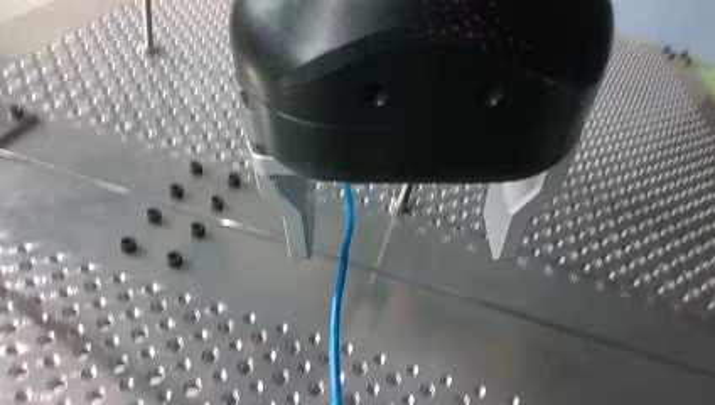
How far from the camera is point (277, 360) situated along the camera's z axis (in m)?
0.287

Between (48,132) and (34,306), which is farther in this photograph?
(48,132)

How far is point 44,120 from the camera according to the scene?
1.304ft

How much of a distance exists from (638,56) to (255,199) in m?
0.704

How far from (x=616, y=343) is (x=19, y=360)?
1.169ft

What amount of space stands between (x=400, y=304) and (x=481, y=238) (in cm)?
10.5

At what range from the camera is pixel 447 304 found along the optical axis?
346mm

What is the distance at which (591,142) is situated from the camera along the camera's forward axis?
559 millimetres

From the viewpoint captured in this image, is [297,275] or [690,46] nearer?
[297,275]

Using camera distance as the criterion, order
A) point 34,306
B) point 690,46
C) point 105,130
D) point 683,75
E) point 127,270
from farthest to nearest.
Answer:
point 690,46
point 683,75
point 105,130
point 127,270
point 34,306

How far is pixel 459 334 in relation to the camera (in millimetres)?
328

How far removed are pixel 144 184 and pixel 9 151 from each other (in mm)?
98

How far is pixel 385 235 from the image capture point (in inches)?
15.11

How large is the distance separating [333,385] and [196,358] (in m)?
0.075

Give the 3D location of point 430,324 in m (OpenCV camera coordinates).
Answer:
(0.044, 0.069, 0.330)

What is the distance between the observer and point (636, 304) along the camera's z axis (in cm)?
38.3

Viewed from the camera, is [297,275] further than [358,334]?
Yes

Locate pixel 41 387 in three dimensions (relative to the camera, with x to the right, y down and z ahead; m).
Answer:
(-0.155, 0.081, 0.247)

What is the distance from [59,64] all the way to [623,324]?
0.511 m

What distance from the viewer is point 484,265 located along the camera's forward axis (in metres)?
0.382

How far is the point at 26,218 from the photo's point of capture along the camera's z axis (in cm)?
32.3

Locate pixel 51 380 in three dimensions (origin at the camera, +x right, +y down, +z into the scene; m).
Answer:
(-0.152, 0.079, 0.251)

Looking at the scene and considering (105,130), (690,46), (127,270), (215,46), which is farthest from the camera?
(690,46)
